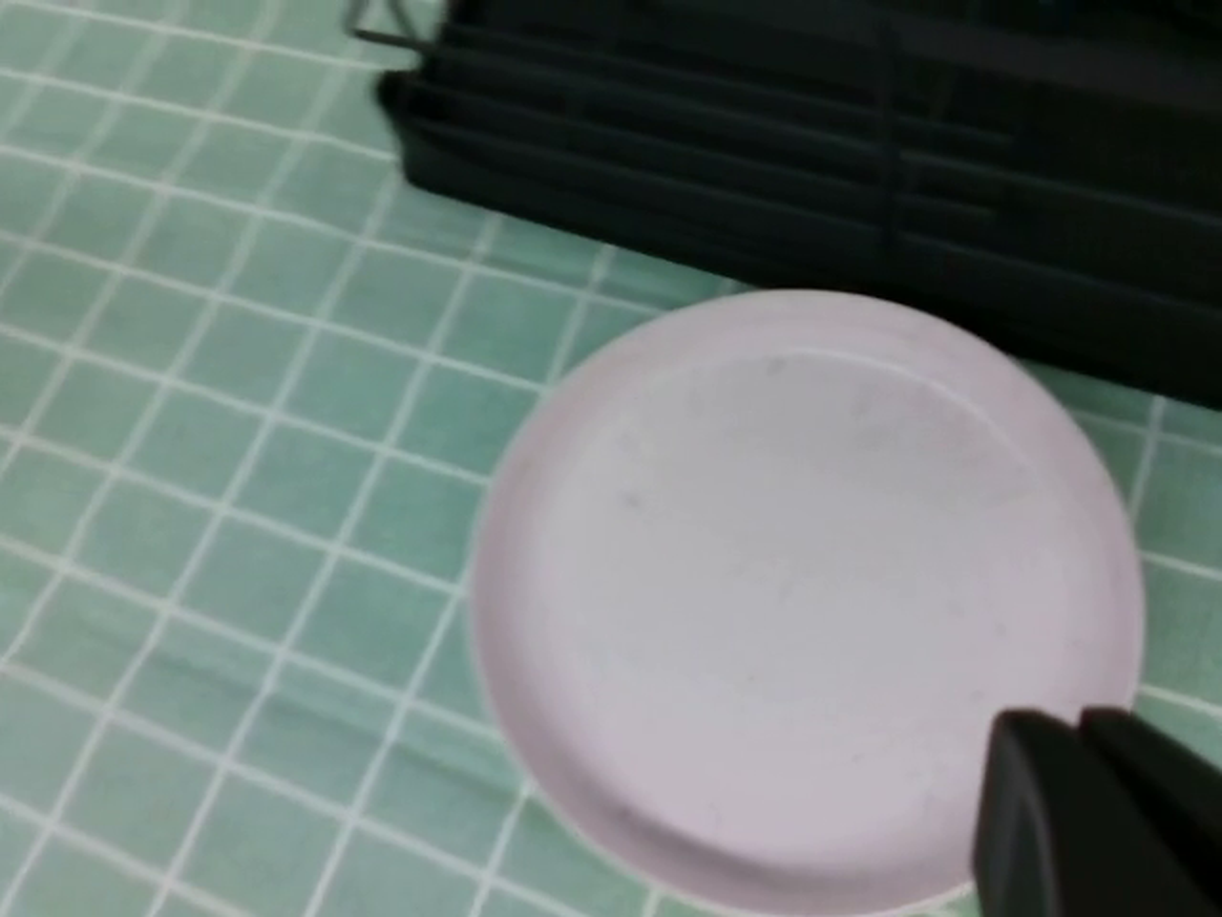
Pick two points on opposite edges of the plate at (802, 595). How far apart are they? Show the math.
Physical size ≈ 19.3 cm
Edge pixels: (582, 837), (1009, 360)
Size in pixels = sqrt((1009 - 582)^2 + (837 - 360)^2) = 640 px
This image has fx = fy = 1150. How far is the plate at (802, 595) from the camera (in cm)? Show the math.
Depth = focal length * physical size / size in pixels = 1150 * 19.3 / 640 = 34.7 cm
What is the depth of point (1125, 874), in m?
0.082
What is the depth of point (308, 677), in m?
0.387
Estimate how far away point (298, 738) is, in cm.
38.0
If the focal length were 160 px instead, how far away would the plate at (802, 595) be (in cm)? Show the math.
Depth = focal length * physical size / size in pixels = 160 * 19.3 / 640 = 4.8 cm
